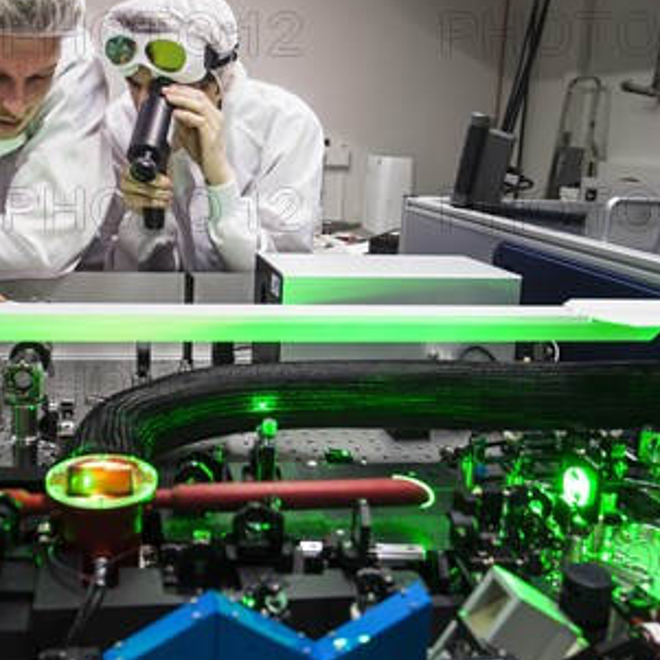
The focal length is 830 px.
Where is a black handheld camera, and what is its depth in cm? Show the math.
Location: (152, 145)
Endpoints: (148, 226), (156, 77)
Span in the image = sqrt((156 - 148)^2 + (226 - 77)^2) = 149 px
Real span: about 21.7 cm
Depth = focal length * real span / span in the image = 830 * 21.7 / 149 = 120.9 cm
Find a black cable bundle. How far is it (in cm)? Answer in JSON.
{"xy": [384, 400], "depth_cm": 81.7}
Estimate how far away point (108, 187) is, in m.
1.325
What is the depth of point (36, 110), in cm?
123.9
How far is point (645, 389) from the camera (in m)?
0.819
